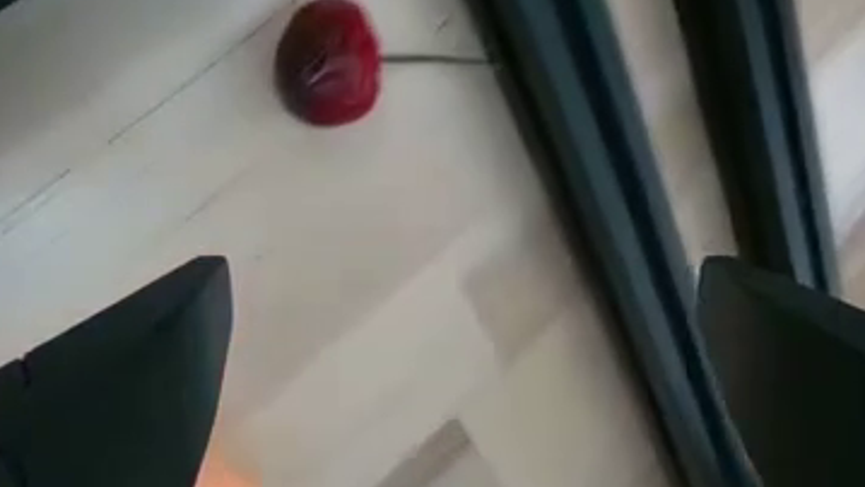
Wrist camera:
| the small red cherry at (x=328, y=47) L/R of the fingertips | left |
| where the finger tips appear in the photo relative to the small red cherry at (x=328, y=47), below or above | below |
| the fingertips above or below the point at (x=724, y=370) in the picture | above |
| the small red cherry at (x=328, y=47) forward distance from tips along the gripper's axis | 3.5 cm |
